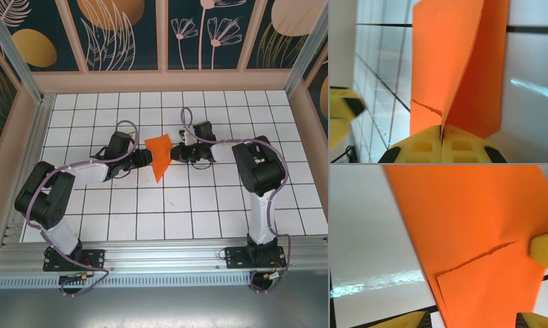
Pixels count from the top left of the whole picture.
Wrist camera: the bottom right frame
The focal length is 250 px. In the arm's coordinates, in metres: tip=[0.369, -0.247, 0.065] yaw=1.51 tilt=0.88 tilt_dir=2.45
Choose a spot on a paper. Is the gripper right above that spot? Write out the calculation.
Paper: pixel (484, 320)
Where the gripper would land: (414, 311)
Gap right in the image: about 0.048 m
Gap up in the image: about -0.008 m
Image right, in the arm's axes = (cos(yaw), sin(yaw)) = (cos(1.51), sin(1.51)) = (0.061, 0.998)
Image up, in the arm's axes = (-sin(yaw), cos(yaw)) = (-0.998, 0.061)
Move = gap right * image right + gap up * image up = 0.048 * (0.061, 0.998) + (-0.008) * (-0.998, 0.061) = (0.011, 0.047) m
New position = tip + move = (0.369, -0.247) + (0.011, 0.047) = (0.380, -0.200) m
Length of the move = sqrt(0.011^2 + 0.047^2) = 0.048 m
Lined up (within 0.02 m)? 0.048 >= 0.02, so no
